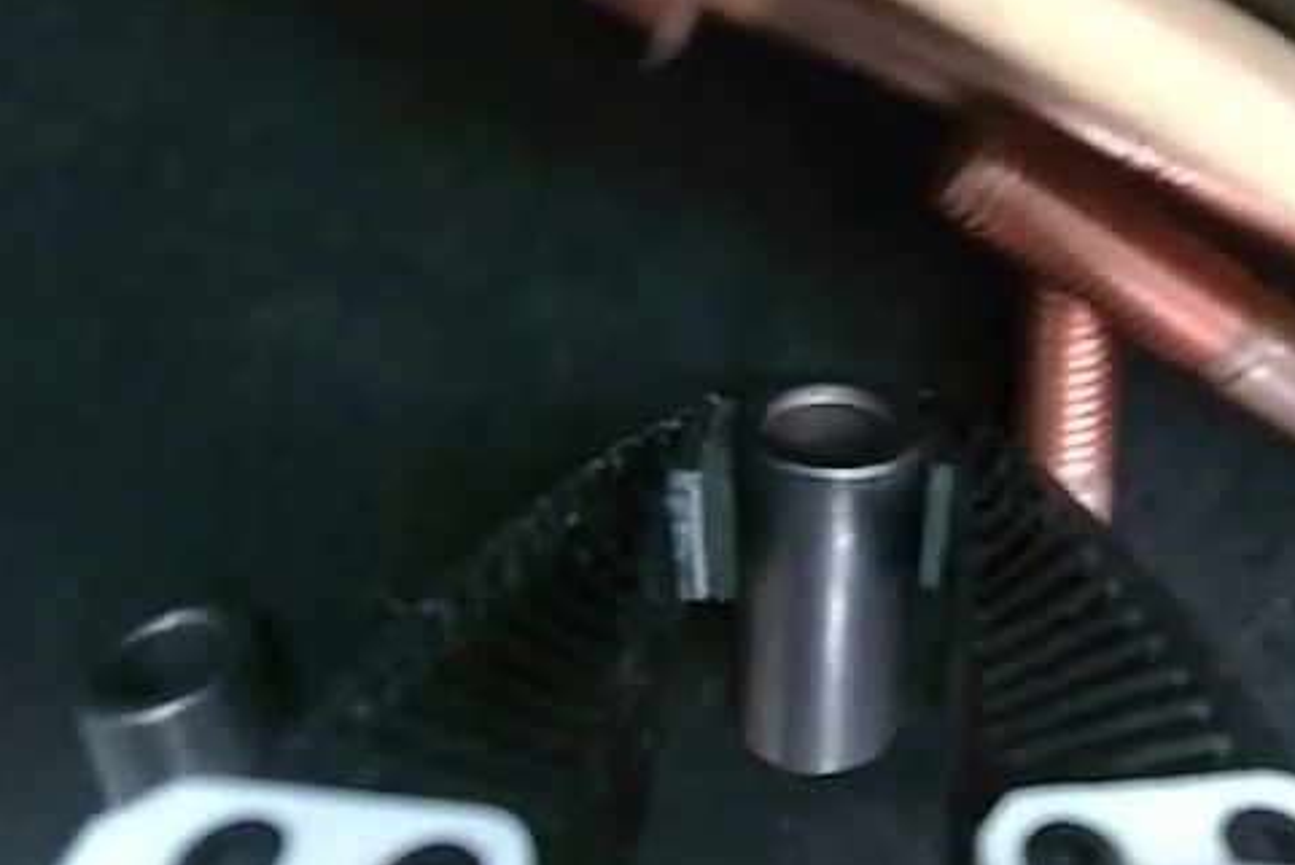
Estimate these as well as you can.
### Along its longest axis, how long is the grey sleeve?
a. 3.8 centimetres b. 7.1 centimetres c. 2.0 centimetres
a.

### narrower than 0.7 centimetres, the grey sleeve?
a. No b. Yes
a.

